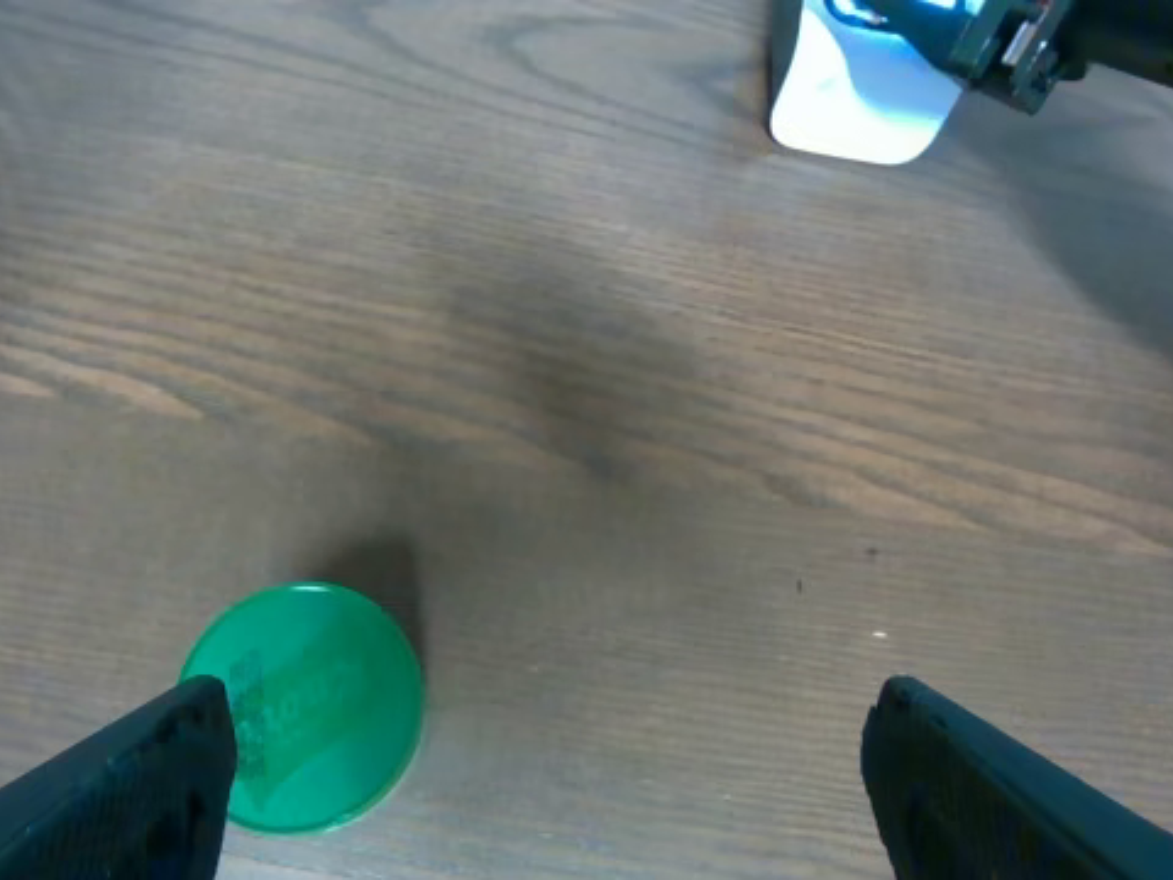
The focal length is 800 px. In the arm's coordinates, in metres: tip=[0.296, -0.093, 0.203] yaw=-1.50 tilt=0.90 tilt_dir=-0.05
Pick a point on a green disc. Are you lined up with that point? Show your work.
Green disc: at (306, 651)
Where the gripper would land if it went straight down: (452, 779)
Offset right in the picture ≈ -0.045 m
Offset up in the picture ≈ 0.028 m
Picture right, in the arm's axes = (cos(yaw), sin(yaw)) = (cos(-1.50), sin(-1.50)) = (0.071, -0.997)
Picture up, in the arm's axes = (-sin(yaw), cos(yaw)) = (0.997, 0.071)
Move = offset right × picture right + offset up × picture up = -0.045 × (0.071, -0.997) + 0.028 × (0.997, 0.071) = (0.025, 0.047) m
Target = tip + move = (0.296, -0.093) + (0.025, 0.047) = (0.321, -0.046) m
Distance to move = √(0.025² + 0.047²) = 0.053 m
Lined up (within 0.02 m)? 0.053 ≥ 0.02, so no
